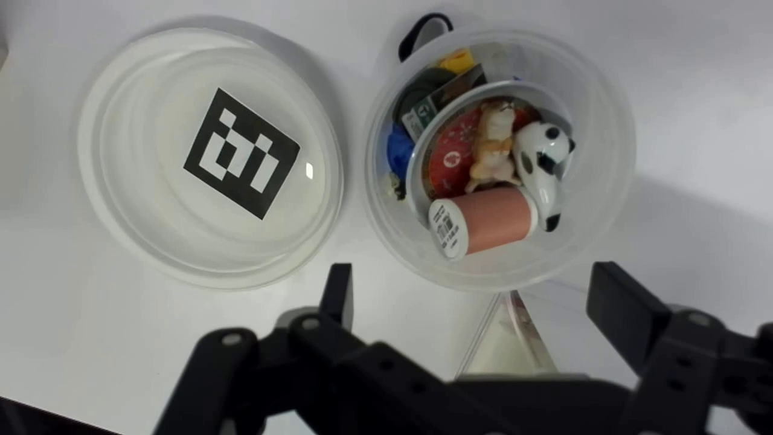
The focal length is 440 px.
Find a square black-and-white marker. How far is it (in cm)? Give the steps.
Position in the image: (243, 154)
Opposite edges: (200, 127), (283, 181)
Apparent size = √((283 − 200)² + (181 − 127)²) = 99 px
True size ≈ 5.5 cm
Depth = focal length × true size / apparent size = 440 × 5.5 / 99 = 24.4 cm
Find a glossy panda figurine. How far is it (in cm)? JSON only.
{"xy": [543, 145], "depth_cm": 19.4}
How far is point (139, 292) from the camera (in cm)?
29.7
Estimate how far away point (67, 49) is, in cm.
24.5
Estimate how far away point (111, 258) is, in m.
0.288
